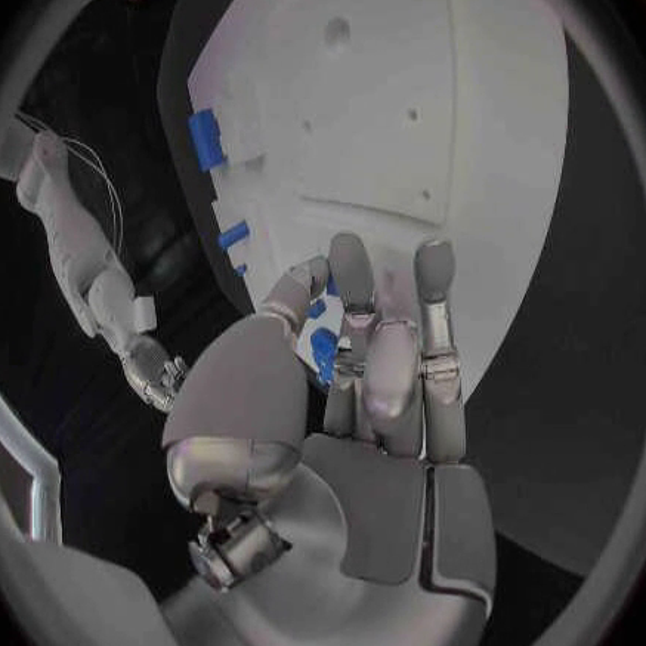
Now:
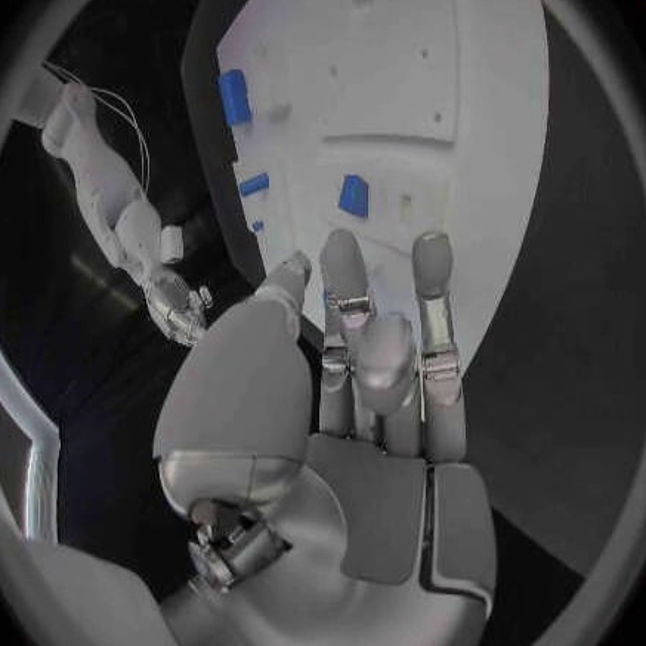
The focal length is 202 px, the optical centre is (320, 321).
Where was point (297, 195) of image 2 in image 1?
[279, 248]
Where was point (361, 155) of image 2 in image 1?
[342, 220]
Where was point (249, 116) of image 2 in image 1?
[223, 160]
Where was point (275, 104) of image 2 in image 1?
[249, 152]
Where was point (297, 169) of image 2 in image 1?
[277, 222]
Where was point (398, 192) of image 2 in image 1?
[383, 268]
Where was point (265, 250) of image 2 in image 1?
[252, 290]
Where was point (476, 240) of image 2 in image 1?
[464, 318]
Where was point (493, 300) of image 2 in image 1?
[479, 370]
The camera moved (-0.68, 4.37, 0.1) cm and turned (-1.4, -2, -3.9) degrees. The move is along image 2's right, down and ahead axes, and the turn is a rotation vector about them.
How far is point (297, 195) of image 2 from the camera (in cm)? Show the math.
Match in image 1: (279, 248)
Lens distortion: too large to triangulate
Depth by eye ≈ 21.9 cm
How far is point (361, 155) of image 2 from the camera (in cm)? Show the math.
Match in image 1: (342, 220)
Lens distortion: too large to triangulate
Depth by eye ≈ 13.7 cm
